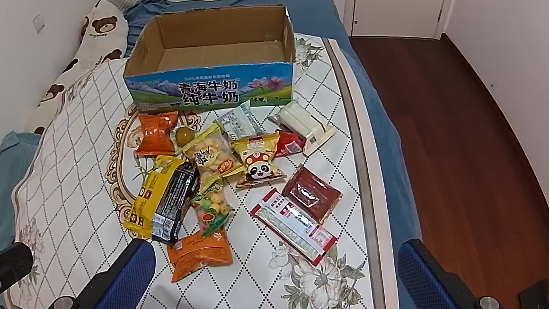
Operator: Is the red-and-white packet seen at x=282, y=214 wider than 0.1 meters in width? Return JSON.
Robot: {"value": false}
Operator: to bring the red-and-white packet to the box seen at x=206, y=58, closer to camera or farther from camera? Return JSON.
Robot: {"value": "farther"}
Operator: Say whether the box seen at x=206, y=58 appears up or down from the red-and-white packet in the image. Return JSON.
Robot: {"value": "up"}
